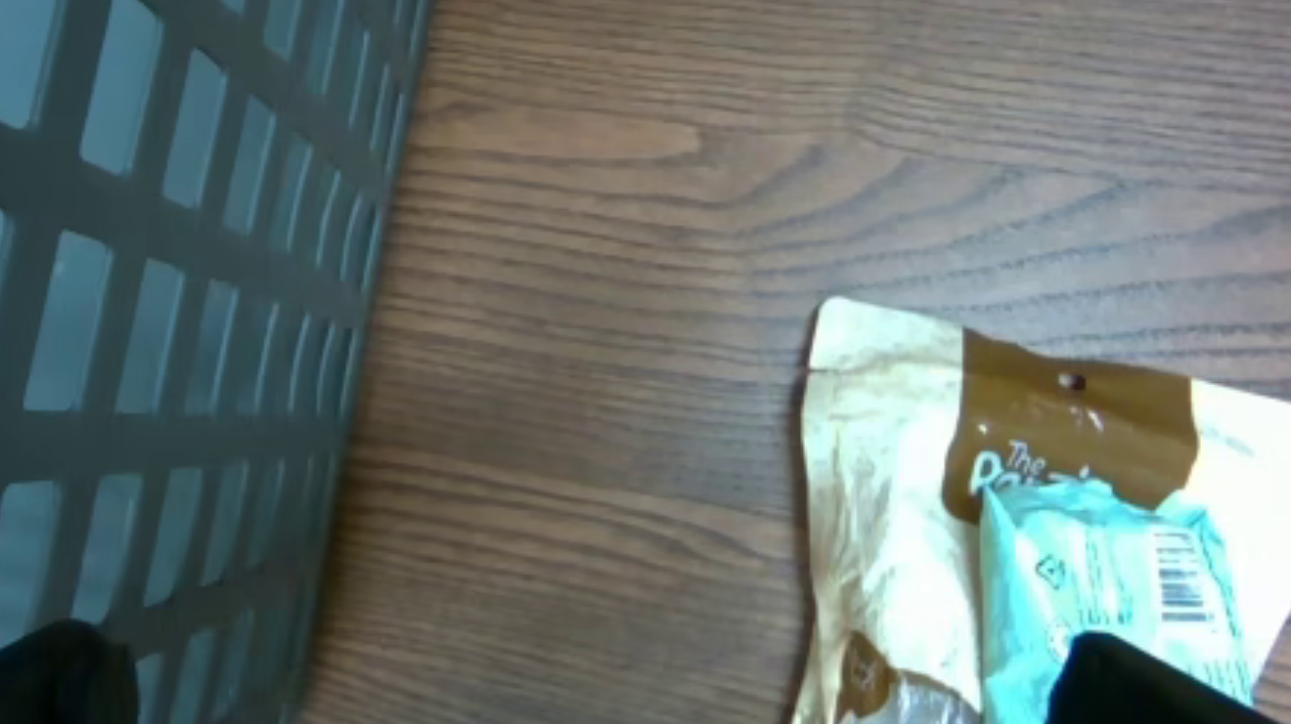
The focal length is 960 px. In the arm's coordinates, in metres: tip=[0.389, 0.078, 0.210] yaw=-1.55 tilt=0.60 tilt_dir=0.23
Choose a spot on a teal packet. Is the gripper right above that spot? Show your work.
Teal packet: pixel (1101, 564)
Going straight down, the gripper lands at: (663, 531)
Gap right in the picture ~ 0.116 m
Gap up in the picture ~ -0.003 m
Picture right, in the arm's axes = (cos(yaw), sin(yaw)) = (cos(-1.55), sin(-1.55)) = (0.021, -1.000)
Picture up, in the arm's axes = (-sin(yaw), cos(yaw)) = (1.000, 0.021)
Move = gap right * picture right + gap up * picture up = 0.116 * (0.021, -1.000) + (-0.003) * (1.000, 0.021) = (-0.001, -0.116) m
Target = tip + move = (0.389, 0.078) + (-0.001, -0.116) = (0.388, -0.038) m
Length of the move = sqrt((-0.001)**2 + (-0.116)**2) = 0.116 m
Lined up (within 0.02 m)? 0.116 >= 0.02, so no
